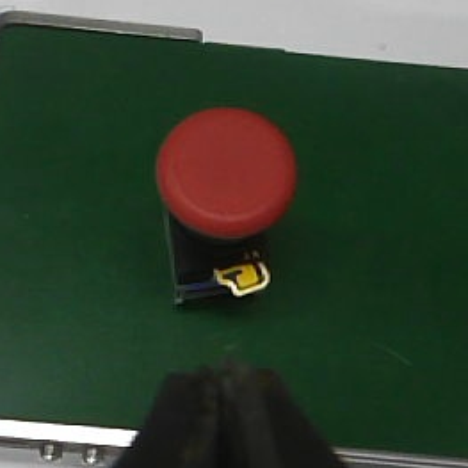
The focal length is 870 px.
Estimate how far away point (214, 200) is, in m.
0.242
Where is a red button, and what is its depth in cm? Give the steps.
Position in the image: (226, 162)
Opposite edges: (157, 174), (296, 174)
Size in the image = 296 - 157 = 139 px
Actual size ~ 3.9 cm
Distance = focal length * actual size / size in the image = 870 * 3.9 / 139 = 24.4 cm
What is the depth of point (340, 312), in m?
0.299
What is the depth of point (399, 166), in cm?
32.1
